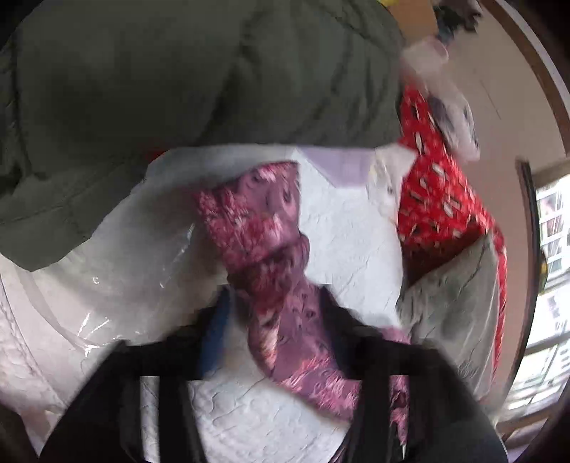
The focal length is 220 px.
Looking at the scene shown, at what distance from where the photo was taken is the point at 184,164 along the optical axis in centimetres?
16.1

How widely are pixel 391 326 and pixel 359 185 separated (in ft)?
0.894

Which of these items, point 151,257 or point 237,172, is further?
point 237,172

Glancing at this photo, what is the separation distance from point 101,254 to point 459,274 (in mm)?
554

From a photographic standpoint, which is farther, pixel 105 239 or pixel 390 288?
pixel 390 288

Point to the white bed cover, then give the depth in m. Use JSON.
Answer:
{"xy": [349, 228], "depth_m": 0.306}

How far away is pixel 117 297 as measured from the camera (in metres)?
0.101

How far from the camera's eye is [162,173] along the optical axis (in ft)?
0.475

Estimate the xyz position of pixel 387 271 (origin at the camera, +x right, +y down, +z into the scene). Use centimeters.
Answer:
(21.0, 7.2, 37.5)

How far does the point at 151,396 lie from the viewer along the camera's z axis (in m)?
0.089

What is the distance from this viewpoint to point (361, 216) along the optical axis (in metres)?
0.355

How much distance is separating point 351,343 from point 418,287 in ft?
1.358

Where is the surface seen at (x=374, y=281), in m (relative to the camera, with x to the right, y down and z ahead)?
(0.155, 0.075, 0.319)

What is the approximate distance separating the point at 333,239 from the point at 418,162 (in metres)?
0.361

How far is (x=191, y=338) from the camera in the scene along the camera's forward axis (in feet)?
0.219

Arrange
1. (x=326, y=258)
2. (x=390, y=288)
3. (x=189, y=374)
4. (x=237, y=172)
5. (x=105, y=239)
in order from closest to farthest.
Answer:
(x=189, y=374), (x=105, y=239), (x=237, y=172), (x=326, y=258), (x=390, y=288)

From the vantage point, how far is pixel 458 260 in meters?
0.357

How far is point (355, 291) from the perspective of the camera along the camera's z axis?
0.863 ft
